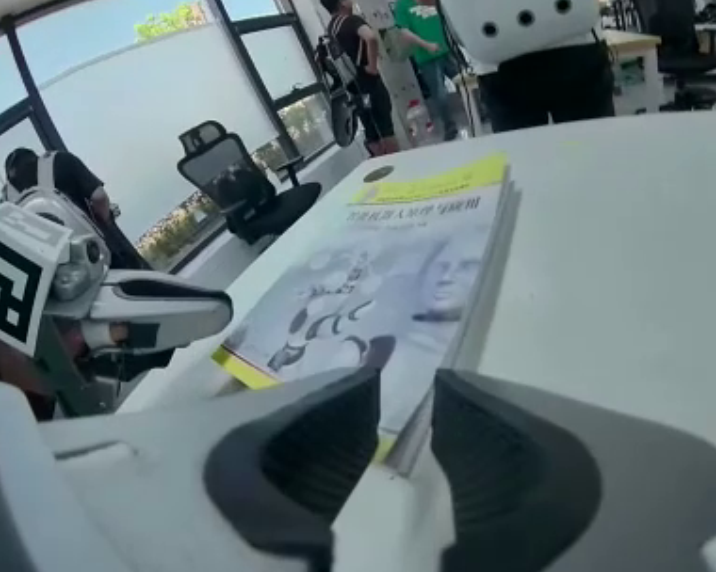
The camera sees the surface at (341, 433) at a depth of 9 cm.
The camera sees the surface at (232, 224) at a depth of 172 cm.
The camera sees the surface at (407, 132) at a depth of 270 cm.
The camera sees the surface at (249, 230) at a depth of 173 cm.
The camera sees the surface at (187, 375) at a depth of 28 cm.
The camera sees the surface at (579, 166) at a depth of 22 cm.
